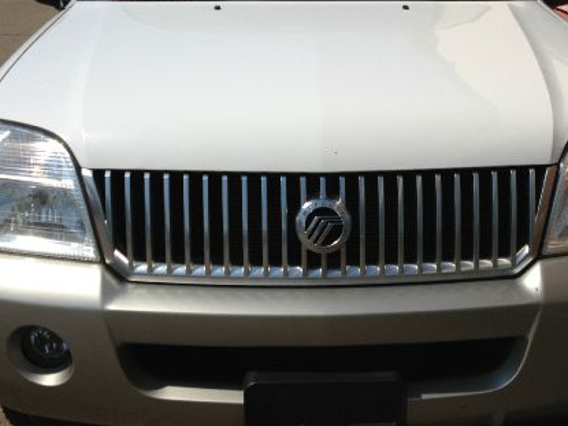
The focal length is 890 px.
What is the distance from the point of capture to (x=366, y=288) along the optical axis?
2096 mm

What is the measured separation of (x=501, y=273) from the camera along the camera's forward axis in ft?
6.92

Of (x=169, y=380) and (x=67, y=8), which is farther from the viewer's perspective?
(x=67, y=8)

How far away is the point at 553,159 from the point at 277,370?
84 centimetres

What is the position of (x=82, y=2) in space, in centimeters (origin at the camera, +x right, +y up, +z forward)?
(-73, 77, 324)

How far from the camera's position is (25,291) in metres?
2.12

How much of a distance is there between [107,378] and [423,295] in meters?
0.77

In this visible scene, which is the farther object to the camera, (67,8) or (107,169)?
(67,8)

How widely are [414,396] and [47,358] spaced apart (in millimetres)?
888

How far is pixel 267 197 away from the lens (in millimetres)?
2094

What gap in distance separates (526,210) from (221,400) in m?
0.85

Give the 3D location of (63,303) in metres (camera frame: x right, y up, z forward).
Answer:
(-0.51, -0.21, 2.09)

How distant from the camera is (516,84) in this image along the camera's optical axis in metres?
2.33

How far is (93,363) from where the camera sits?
2113mm

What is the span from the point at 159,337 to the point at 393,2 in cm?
160

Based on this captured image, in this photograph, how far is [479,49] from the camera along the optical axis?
8.48 ft

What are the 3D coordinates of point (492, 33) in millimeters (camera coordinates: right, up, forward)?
(655, 564, 2758)

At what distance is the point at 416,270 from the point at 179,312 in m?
0.56

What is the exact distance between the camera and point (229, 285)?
210cm

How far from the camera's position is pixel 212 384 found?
7.05 feet
